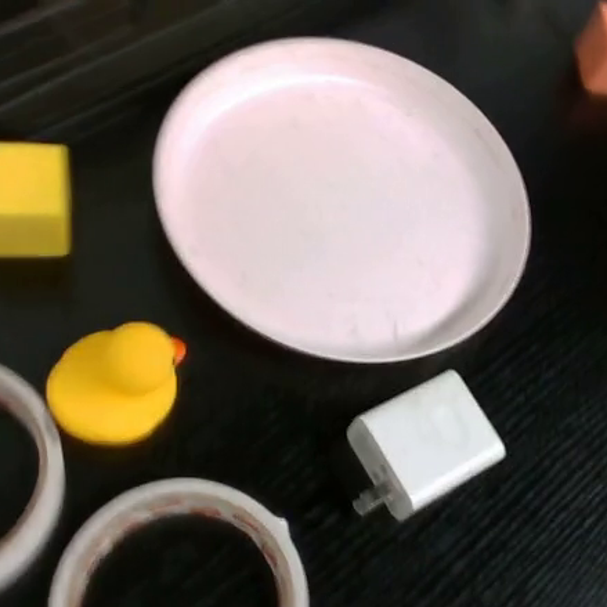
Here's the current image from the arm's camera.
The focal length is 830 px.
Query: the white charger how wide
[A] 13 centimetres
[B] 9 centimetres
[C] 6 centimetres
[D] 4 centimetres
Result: [C]
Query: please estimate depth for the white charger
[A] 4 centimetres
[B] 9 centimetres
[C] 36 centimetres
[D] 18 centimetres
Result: [C]
